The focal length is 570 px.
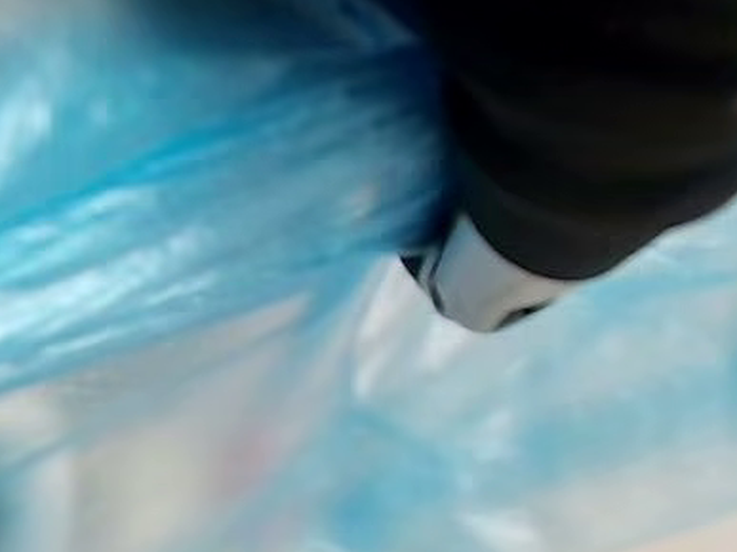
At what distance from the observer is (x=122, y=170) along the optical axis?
7.5cm

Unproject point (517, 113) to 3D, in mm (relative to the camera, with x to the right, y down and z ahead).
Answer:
(20, -22, 76)

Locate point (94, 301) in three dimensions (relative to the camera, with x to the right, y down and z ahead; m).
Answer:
(-0.040, 0.004, 0.085)

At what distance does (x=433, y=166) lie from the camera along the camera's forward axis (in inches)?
3.31

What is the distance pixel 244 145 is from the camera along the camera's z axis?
0.08 meters

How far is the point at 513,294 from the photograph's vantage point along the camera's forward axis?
0.308ft

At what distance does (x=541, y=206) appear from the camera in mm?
87

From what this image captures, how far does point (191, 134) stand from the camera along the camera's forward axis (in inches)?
2.96

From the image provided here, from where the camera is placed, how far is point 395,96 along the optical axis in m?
0.08

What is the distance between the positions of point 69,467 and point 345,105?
0.10m

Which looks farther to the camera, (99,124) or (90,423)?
(90,423)

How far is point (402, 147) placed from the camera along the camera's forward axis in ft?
0.27

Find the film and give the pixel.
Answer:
(84, 231)

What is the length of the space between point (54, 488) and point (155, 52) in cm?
10.3

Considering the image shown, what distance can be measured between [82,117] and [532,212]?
0.06 m

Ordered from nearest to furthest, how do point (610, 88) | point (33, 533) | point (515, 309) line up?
point (610, 88) < point (515, 309) < point (33, 533)

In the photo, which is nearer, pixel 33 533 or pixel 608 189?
pixel 608 189

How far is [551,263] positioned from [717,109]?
1.32 inches
